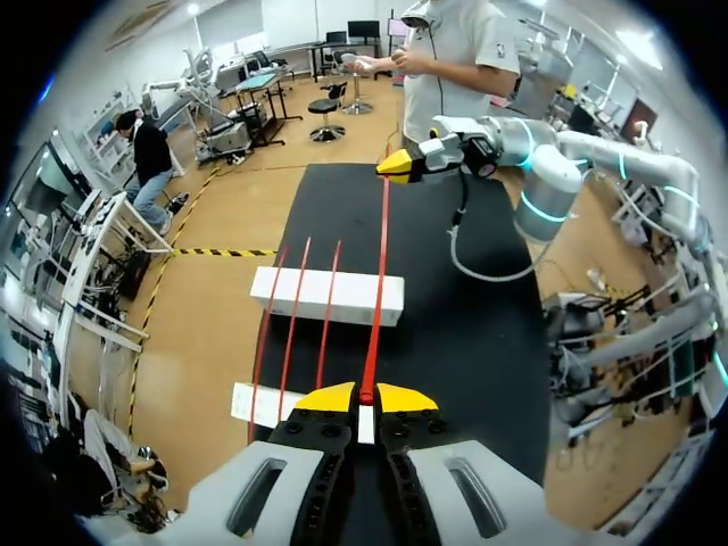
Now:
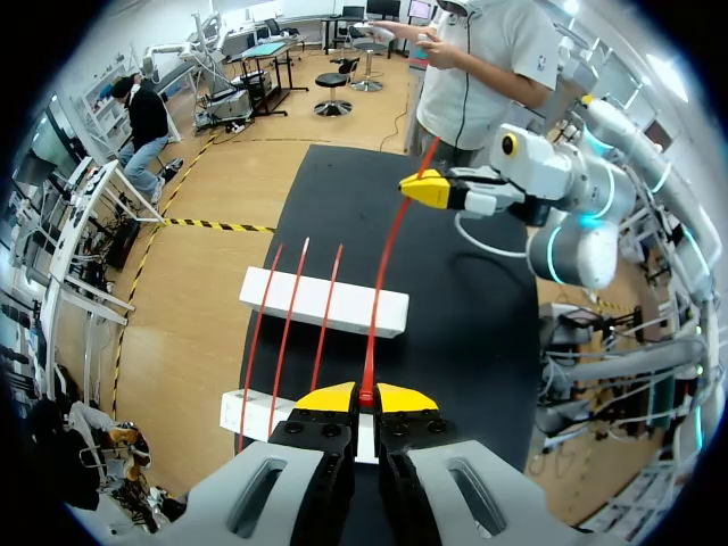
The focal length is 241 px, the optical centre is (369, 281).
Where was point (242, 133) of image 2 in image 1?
[243, 164]
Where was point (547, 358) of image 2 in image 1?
[561, 348]
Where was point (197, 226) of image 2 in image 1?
[206, 255]
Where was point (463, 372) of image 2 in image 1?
[470, 355]
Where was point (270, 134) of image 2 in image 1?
[269, 164]
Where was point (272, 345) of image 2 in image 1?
[281, 343]
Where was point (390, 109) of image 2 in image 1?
[382, 129]
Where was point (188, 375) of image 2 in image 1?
[203, 398]
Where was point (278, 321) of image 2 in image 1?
[284, 319]
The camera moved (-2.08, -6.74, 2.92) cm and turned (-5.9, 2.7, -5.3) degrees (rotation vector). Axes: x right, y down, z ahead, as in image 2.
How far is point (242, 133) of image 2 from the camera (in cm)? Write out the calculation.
In image 1: (243, 164)
Lens distortion: too large to triangulate
Depth by eye: about 173.1 cm
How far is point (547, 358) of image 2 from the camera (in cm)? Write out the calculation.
In image 1: (561, 348)
Lens distortion: too large to triangulate
Depth by eye: about 98.6 cm
